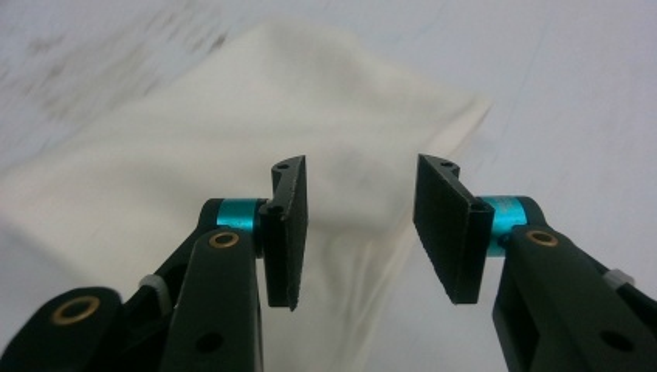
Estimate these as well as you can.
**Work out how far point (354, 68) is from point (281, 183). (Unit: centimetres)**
15.0

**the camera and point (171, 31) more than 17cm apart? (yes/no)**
yes

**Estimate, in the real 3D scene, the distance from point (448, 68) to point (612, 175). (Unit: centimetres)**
11.0

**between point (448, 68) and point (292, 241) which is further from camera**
point (448, 68)

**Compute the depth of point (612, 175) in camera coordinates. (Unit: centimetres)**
18.1

